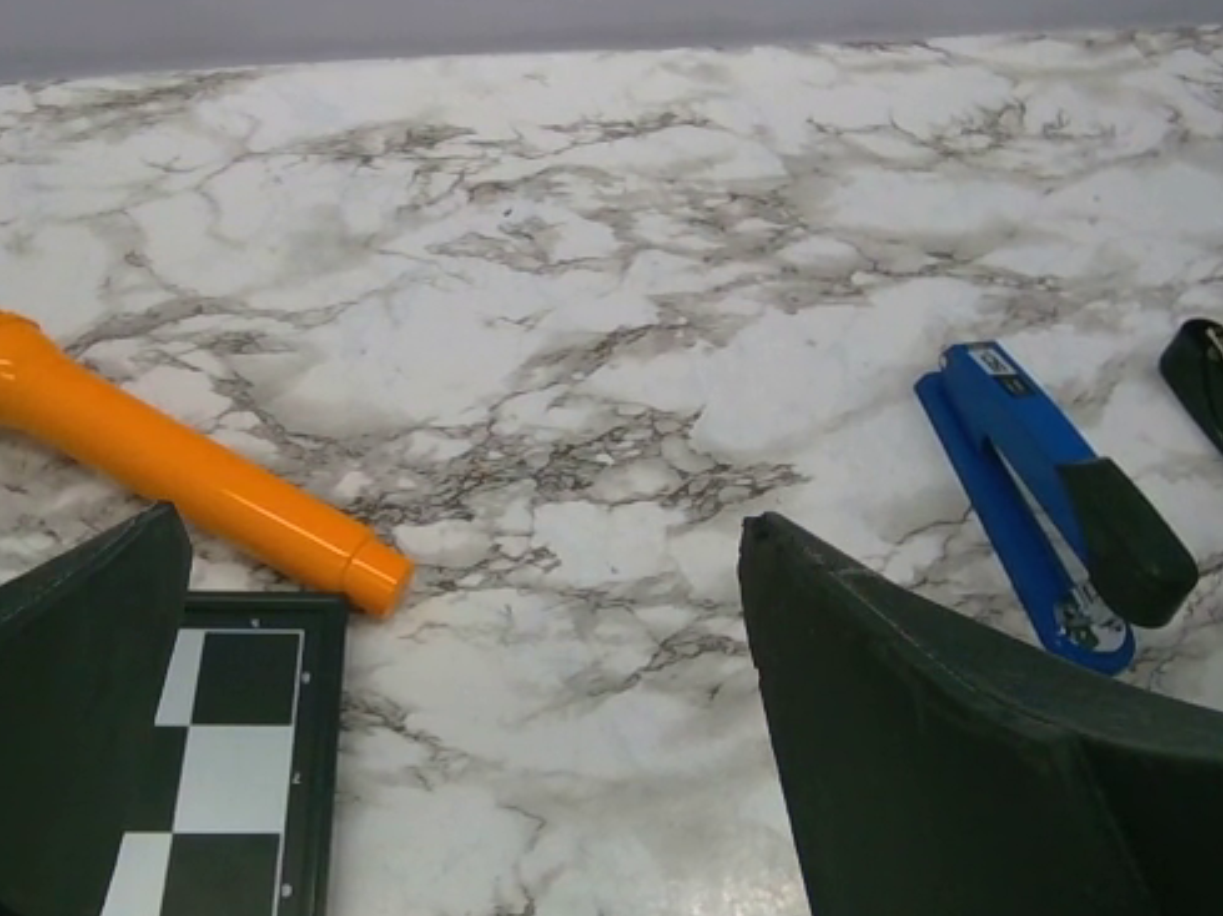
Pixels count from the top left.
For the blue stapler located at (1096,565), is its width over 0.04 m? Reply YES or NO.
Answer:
YES
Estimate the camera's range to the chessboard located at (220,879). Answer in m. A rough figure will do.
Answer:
0.31
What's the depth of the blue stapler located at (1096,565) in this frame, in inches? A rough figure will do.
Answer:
14
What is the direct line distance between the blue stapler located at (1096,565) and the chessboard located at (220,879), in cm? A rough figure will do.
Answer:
33
